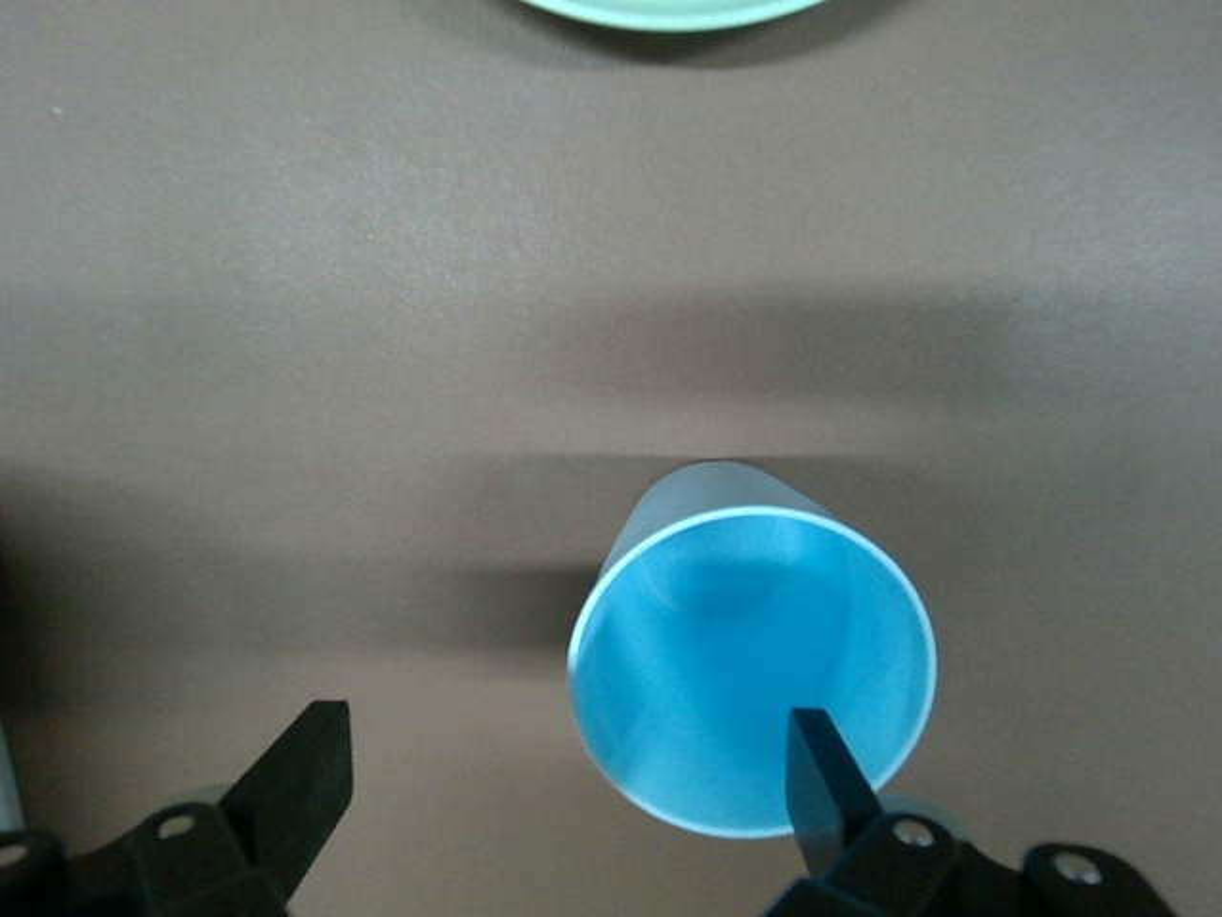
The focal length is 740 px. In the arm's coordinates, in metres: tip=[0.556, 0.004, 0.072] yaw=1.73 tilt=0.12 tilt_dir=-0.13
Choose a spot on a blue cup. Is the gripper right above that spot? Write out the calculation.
Blue cup: at (739, 606)
Going straight down, the gripper lands at: (593, 609)
Gap right in the image ≈ 0.047 m
Gap up in the image ≈ 0.002 m
Image right, in the arm's axes = (cos(yaw), sin(yaw)) = (cos(1.73), sin(1.73)) = (-0.159, 0.987)
Image up, in the arm's axes = (-sin(yaw), cos(yaw)) = (-0.987, -0.159)
Move = gap right × image right + gap up × image up = 0.047 × (-0.159, 0.987) + 0.002 × (-0.987, -0.159) = (-0.009, 0.046) m
New position = tip + move = (0.556, 0.004) + (-0.009, 0.046) = (0.547, 0.050) m
Length of the move = √((-0.009)² + 0.046²) = 0.047 m
Lined up (within 0.02 m)? 0.047 ≥ 0.02, so no
